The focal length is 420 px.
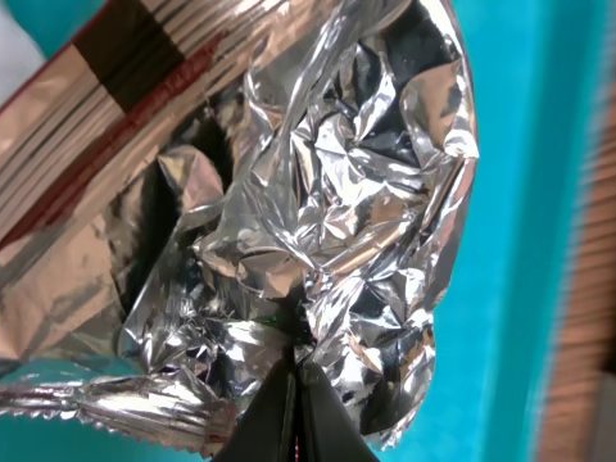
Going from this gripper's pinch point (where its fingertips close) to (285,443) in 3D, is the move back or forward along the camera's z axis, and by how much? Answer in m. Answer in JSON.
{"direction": "back", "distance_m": 0.034}

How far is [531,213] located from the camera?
16.3 centimetres

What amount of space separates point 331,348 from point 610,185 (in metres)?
0.151

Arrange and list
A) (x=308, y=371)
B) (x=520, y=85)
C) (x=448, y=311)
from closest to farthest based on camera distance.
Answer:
(x=308, y=371), (x=520, y=85), (x=448, y=311)

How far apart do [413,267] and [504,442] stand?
14.9 cm

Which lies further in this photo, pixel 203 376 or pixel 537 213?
pixel 537 213

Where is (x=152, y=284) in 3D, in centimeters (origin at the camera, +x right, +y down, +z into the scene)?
(-3.9, 1.3, 10.4)

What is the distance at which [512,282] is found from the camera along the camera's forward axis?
6.81 inches

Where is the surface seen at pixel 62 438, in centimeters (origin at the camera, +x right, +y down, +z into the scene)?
(-9.0, 7.6, 14.8)

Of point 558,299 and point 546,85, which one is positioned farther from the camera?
point 558,299

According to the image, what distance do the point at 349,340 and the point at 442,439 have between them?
13.3 centimetres

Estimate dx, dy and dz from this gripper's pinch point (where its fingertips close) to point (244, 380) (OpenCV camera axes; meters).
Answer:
(-0.012, 0.001, 0.002)

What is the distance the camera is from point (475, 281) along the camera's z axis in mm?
169

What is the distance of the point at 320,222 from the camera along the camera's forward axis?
94mm

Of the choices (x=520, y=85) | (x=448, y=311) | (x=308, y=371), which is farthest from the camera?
(x=448, y=311)

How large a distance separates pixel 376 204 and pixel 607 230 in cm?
14.0

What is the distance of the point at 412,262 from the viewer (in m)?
0.101

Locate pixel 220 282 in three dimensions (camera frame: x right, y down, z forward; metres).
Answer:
(-0.020, 0.012, 0.096)

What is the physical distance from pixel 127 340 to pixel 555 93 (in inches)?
6.29

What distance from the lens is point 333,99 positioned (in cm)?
9.6

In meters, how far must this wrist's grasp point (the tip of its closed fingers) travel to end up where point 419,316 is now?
0.034

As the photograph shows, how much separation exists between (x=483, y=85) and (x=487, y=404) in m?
0.141

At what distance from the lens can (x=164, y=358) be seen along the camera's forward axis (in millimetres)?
103

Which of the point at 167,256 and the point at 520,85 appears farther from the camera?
the point at 520,85

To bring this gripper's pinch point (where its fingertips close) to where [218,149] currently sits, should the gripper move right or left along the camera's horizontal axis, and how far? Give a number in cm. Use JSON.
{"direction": "left", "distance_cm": 1.8}

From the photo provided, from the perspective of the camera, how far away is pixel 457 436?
0.195 meters

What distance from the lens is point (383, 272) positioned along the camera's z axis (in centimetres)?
9.8
